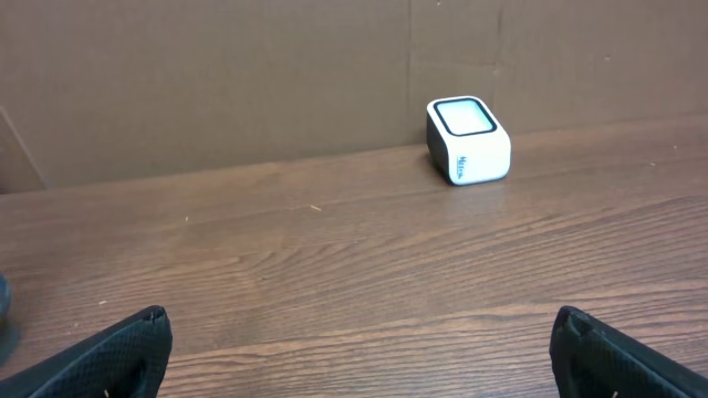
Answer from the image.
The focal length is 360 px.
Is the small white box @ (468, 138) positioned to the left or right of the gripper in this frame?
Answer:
Right
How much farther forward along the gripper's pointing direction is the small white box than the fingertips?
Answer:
39.8cm
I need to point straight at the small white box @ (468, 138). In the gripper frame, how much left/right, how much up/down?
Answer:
Right: 15.2cm, down: 6.4cm
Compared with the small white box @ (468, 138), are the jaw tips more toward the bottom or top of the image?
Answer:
Bottom
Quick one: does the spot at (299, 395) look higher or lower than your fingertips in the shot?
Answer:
Lower
